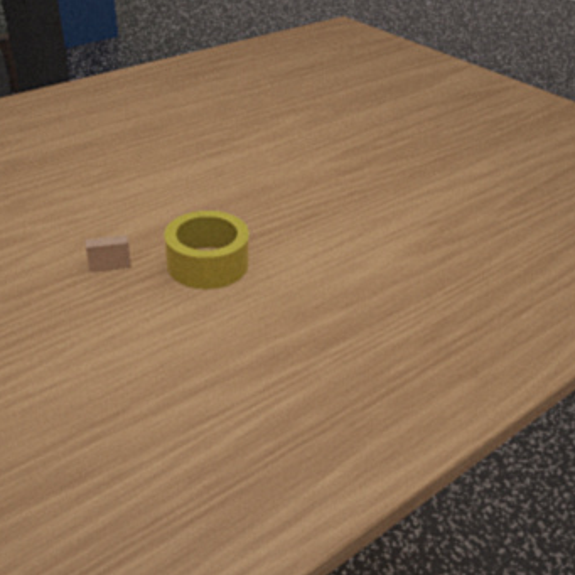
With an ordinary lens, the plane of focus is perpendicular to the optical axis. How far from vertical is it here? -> 38°
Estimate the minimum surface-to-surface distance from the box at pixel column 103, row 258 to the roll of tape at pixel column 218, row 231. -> 4.4 cm
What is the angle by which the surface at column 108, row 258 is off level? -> 90°
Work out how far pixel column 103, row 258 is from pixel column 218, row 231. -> 14.9 cm
